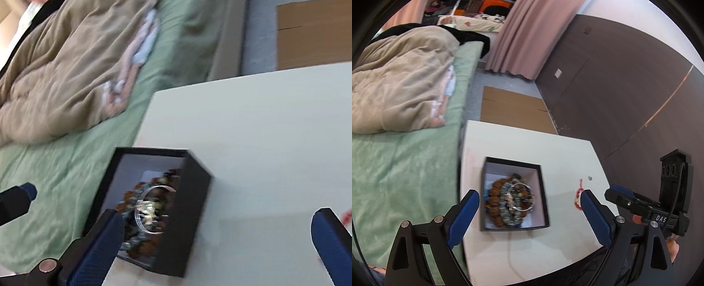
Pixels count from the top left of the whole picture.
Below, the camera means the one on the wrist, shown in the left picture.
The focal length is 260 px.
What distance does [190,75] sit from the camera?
1.881 feet

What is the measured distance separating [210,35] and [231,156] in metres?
0.53

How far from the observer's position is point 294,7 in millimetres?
1080

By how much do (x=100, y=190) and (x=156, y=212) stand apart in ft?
0.24

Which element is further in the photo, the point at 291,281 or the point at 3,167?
the point at 3,167

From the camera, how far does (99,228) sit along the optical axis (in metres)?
0.10

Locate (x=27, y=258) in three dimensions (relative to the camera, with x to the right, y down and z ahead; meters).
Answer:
(-0.285, 0.211, 0.391)

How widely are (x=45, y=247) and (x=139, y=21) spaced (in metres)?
0.54

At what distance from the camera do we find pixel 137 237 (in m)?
0.25

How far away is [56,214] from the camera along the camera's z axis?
1.334 feet

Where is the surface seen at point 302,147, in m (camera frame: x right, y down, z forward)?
(0.128, 0.005, 0.240)

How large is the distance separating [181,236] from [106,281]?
132 millimetres

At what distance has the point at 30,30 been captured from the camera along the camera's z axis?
800mm

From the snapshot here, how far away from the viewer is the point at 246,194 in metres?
0.25

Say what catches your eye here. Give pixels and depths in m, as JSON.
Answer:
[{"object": "box", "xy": [189, 227], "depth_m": 0.243}]

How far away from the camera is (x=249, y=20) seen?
121.0 centimetres

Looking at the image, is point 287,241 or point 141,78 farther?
point 141,78

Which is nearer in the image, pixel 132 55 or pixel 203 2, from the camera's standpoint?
pixel 132 55
